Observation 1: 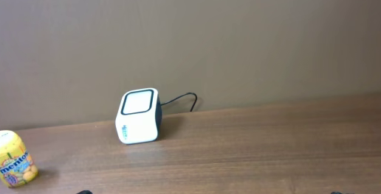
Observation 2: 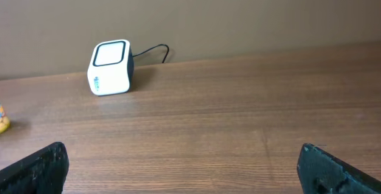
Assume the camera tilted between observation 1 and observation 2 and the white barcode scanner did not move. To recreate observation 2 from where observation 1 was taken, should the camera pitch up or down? down
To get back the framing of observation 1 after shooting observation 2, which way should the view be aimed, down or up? up
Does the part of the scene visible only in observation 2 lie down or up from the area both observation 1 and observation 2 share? down
